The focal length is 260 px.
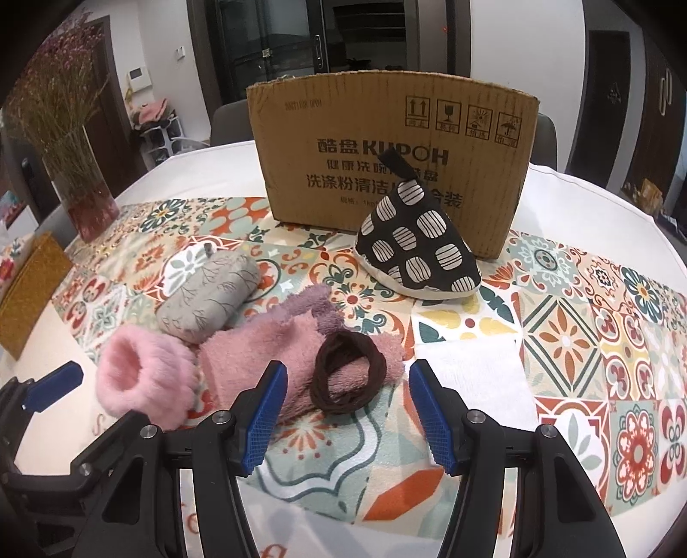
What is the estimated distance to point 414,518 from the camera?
10.1 centimetres

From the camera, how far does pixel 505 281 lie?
201mm

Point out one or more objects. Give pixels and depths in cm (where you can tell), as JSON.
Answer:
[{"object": "pink plush cloth", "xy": [279, 356]}, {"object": "cardboard box", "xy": [387, 141], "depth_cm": 16.8}, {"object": "dark brown hair tie", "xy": [348, 373]}, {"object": "dotted cone-shaped mitt", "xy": [419, 253], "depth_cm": 17.1}]

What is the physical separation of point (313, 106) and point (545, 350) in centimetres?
25.4

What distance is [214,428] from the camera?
68 mm

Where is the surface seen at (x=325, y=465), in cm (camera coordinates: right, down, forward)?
(-1.2, 9.5, 12.6)

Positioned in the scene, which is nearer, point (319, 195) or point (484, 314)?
point (484, 314)

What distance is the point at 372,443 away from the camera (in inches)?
5.24

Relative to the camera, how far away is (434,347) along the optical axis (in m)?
0.17

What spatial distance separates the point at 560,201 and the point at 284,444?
18.51 inches

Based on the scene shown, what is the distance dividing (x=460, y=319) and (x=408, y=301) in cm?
4.1

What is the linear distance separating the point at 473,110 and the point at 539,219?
213 millimetres

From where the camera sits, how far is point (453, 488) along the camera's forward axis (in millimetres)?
110

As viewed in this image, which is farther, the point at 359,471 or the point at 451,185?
the point at 451,185

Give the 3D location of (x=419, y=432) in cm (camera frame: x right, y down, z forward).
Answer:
(4.1, 7.8, 13.5)

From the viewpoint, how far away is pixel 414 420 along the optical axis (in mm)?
140

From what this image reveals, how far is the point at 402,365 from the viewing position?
15.7 cm

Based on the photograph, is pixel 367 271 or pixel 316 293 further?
pixel 367 271
